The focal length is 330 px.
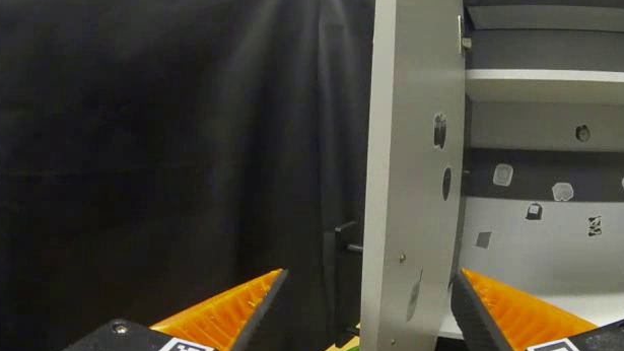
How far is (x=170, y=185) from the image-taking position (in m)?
0.523

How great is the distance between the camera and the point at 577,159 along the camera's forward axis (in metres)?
0.464

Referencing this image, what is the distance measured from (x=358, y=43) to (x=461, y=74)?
0.494 m

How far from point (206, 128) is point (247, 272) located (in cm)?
33.4

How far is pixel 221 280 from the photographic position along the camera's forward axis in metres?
0.600

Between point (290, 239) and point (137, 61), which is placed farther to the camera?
point (290, 239)

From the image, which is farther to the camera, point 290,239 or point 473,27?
point 290,239

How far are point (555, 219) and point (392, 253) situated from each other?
511 mm

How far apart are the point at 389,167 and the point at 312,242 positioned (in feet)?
2.063

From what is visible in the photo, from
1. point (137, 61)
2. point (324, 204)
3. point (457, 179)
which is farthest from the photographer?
point (324, 204)

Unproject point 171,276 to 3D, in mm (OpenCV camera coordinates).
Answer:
(-255, 208, 520)

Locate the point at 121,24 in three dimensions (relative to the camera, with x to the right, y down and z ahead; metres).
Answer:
(-0.327, -0.254, 0.410)

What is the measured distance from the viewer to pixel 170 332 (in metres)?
0.098

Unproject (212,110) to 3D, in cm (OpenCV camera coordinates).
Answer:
(-19.0, -13.2, 57.8)

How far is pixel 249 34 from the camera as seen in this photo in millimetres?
620

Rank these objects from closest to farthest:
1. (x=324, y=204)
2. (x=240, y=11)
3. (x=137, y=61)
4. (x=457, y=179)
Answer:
(x=457, y=179)
(x=137, y=61)
(x=240, y=11)
(x=324, y=204)

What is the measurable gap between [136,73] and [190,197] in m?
0.254

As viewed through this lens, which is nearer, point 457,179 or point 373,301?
point 373,301

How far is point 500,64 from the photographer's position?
529mm

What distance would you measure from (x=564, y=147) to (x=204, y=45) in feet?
2.388

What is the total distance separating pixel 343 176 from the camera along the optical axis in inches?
30.99

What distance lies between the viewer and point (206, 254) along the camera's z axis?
576 mm

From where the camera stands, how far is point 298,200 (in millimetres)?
752
